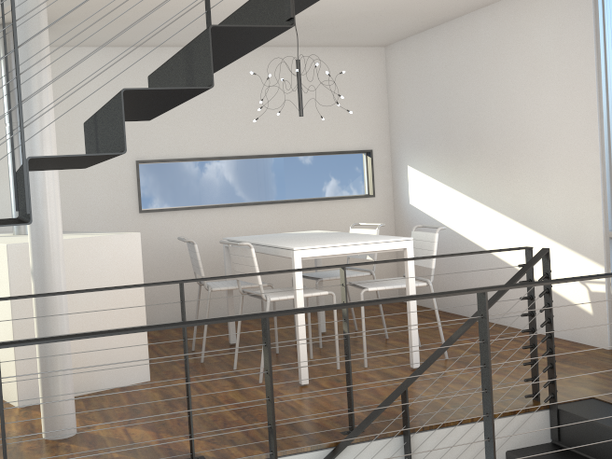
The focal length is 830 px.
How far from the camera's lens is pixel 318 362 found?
4.91 meters

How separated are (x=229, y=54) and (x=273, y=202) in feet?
13.5

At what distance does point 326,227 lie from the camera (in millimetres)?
6967

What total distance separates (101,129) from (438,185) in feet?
13.9

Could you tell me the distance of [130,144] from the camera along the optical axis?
20.8 ft

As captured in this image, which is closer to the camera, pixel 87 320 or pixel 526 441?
pixel 526 441

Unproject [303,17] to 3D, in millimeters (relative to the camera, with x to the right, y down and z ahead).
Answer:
(-17, -1451, 5632)

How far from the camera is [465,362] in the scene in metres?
4.70

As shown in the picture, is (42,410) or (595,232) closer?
(42,410)

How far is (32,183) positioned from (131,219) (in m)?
2.80

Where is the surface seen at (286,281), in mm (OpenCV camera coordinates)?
(-159, 428, 6848)

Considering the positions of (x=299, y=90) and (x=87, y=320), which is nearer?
(x=87, y=320)

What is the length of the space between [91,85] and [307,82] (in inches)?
69.3

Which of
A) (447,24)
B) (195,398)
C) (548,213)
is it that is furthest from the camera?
(447,24)

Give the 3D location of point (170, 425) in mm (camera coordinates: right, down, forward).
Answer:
(-616, 890, 3753)

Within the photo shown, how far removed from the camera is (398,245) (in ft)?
14.8

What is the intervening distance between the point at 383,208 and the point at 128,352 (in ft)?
10.4

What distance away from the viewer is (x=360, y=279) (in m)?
7.09

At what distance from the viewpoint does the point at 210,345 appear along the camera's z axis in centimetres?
564

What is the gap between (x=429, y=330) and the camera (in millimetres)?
5731

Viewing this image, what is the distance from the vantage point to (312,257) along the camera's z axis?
4388mm

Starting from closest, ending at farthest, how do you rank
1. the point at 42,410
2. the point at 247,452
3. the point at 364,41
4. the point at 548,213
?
the point at 247,452
the point at 42,410
the point at 548,213
the point at 364,41

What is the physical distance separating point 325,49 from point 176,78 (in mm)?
4456
